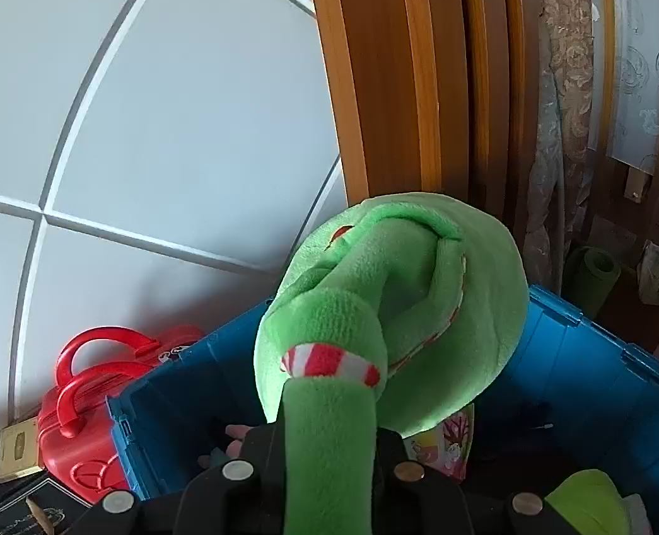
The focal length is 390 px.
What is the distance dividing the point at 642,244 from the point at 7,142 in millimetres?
1684

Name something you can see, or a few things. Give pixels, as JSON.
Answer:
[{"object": "green plush toy", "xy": [384, 313]}]

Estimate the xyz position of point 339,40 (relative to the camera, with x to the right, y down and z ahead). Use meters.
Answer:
(0.015, -0.304, 0.456)

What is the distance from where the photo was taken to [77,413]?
38.2 centimetres

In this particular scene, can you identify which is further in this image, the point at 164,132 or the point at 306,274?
the point at 164,132

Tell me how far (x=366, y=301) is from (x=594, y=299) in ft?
4.38

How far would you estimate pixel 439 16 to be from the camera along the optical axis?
459 millimetres

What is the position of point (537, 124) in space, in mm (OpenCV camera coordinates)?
(485, -343, 772)

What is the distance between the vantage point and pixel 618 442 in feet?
0.97

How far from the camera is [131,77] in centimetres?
40.8

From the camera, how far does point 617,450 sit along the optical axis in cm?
29.8

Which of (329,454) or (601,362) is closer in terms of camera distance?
(329,454)

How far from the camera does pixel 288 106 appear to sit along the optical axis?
0.57 meters

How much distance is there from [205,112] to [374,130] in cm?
24.3

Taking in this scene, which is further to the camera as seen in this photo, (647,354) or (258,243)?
(258,243)

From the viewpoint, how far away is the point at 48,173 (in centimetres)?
39.0

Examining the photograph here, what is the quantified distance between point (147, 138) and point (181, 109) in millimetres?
60

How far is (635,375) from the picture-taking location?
0.873ft
